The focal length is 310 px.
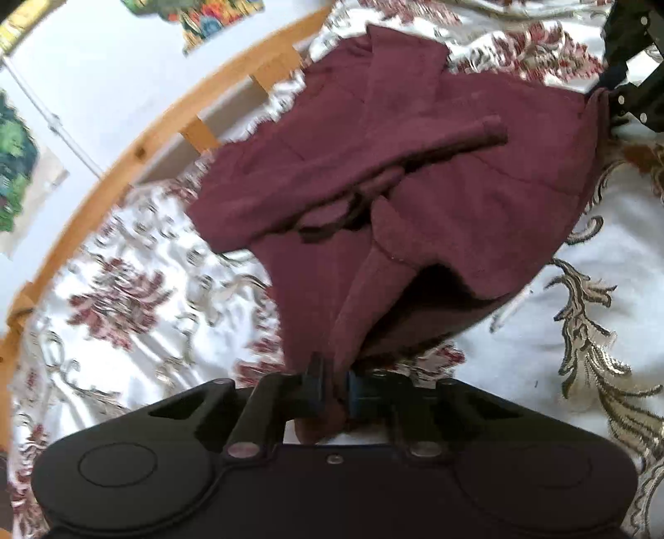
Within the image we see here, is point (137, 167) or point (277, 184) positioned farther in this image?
point (137, 167)

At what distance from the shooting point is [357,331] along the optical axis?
5.66 inches

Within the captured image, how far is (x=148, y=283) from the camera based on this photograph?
368mm

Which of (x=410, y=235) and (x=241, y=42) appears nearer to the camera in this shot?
(x=410, y=235)

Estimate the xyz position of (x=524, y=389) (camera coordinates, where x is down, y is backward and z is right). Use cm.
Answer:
(4.4, -10.9, 8.0)

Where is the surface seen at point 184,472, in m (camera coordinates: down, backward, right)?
(0.037, -0.048, -0.030)

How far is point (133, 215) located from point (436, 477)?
57.6 cm

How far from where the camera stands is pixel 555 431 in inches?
2.22

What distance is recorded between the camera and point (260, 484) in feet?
0.161

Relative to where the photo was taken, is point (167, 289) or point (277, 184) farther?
point (167, 289)

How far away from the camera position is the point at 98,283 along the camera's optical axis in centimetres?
35.8

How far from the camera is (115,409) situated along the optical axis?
0.230 meters

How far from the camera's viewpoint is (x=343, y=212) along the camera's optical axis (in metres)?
0.245

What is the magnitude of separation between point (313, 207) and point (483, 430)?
23.3 centimetres

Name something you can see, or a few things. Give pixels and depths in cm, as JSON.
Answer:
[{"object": "curved wooden bed rail", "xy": [174, 120], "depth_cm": 48.3}, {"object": "maroon long-sleeved sweater", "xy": [415, 174], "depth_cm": 23.2}]

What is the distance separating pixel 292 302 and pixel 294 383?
123 mm

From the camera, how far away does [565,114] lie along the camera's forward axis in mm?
173

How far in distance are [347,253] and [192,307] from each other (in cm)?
19.6
